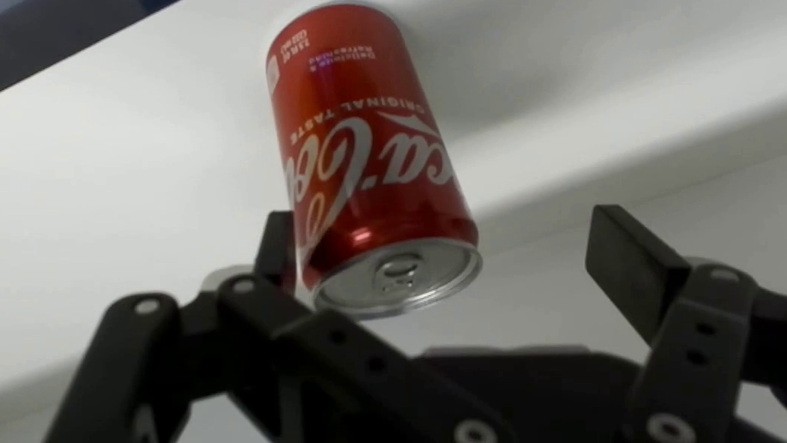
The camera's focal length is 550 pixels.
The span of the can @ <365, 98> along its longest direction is 11cm.
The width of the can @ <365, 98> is 6cm.
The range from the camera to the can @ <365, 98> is 18cm.
